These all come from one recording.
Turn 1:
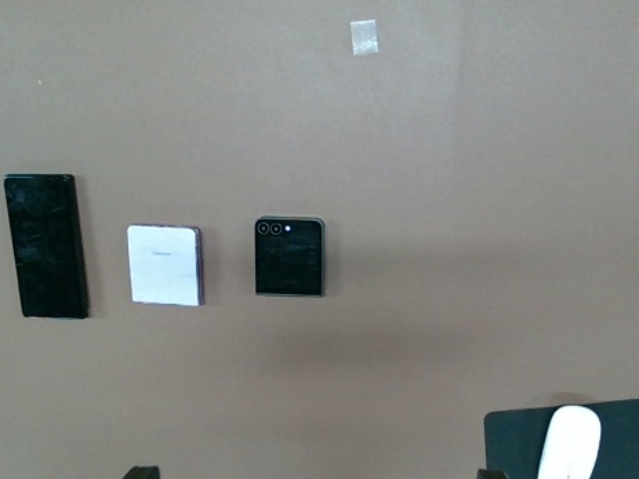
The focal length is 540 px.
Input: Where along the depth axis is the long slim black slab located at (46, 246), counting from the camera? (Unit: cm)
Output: 59.2 cm
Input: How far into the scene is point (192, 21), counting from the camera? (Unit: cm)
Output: 54.1 cm
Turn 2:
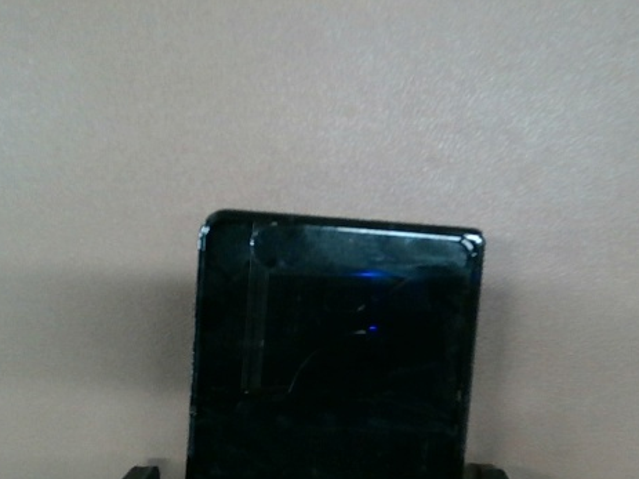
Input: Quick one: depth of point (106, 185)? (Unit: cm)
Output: 14.9 cm
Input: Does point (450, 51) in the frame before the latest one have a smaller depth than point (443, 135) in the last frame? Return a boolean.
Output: false
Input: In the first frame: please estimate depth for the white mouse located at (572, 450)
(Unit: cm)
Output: 57.2 cm
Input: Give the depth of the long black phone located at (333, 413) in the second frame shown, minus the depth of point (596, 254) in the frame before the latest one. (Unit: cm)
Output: -41.3 cm
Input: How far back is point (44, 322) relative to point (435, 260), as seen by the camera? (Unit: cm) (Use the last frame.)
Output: 2.6 cm
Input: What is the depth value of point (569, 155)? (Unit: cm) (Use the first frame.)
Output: 52.7 cm
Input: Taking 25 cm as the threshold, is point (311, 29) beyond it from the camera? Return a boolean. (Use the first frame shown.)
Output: true
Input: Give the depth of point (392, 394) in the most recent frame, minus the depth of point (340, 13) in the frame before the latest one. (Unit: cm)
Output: -39.8 cm
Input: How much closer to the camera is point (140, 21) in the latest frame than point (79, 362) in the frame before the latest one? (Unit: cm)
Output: 48.1 cm
